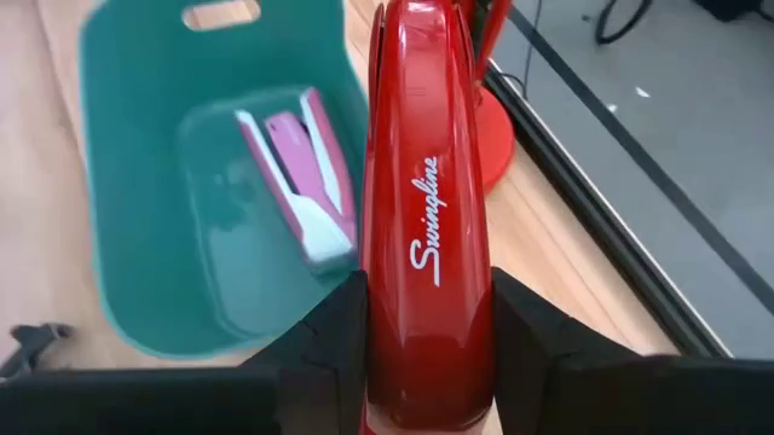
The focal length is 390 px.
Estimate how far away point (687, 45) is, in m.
1.80
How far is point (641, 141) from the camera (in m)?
1.55
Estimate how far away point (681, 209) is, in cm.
142.9
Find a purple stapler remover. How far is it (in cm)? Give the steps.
Pixel: (305, 170)
Edge pixels: (273, 193), (344, 165)
Size in the image = sqrt((344 - 273)**2 + (193 - 165)**2) = 76 px
Real size ~ 6.4 cm
Depth = focal length * real size / size in the image = 390 * 6.4 / 76 = 32.8 cm
